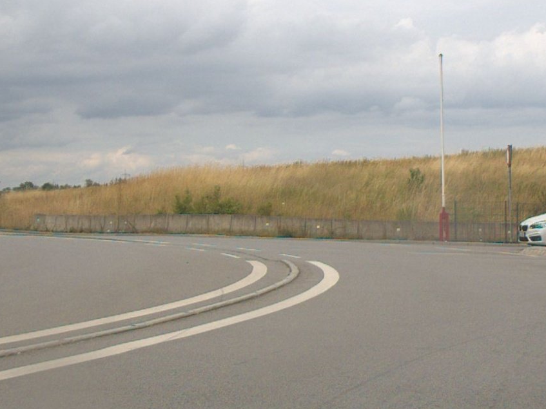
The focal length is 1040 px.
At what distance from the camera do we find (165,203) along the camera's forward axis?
48.7 meters

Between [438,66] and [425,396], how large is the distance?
26979 millimetres

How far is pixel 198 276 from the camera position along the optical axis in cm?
1744

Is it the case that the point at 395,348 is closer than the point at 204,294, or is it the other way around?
the point at 395,348

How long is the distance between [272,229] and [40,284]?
24287 millimetres

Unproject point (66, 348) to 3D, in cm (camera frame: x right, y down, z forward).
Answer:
(-187, 124, 963)

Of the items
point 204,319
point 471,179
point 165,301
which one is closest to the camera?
point 204,319

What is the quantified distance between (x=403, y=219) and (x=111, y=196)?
1745cm

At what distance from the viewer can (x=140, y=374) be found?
8433mm

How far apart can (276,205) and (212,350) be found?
35.1 metres

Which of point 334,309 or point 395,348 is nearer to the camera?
point 395,348

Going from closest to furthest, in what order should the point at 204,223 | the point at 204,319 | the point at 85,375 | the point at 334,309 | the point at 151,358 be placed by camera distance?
the point at 85,375, the point at 151,358, the point at 204,319, the point at 334,309, the point at 204,223

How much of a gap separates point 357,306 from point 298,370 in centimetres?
451

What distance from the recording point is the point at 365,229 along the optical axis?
3895 cm

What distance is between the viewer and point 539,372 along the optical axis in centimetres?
842

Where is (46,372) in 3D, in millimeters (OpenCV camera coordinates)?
(-1786, 1264, 8399)

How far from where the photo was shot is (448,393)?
758 cm

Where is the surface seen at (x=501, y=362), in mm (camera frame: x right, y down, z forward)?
(1966, 1300, 8920)

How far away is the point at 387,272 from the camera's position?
19053mm

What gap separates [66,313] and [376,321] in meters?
3.56

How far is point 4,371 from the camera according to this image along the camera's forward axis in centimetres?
851

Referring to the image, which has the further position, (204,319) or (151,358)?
(204,319)

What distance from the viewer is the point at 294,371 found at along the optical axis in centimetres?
854
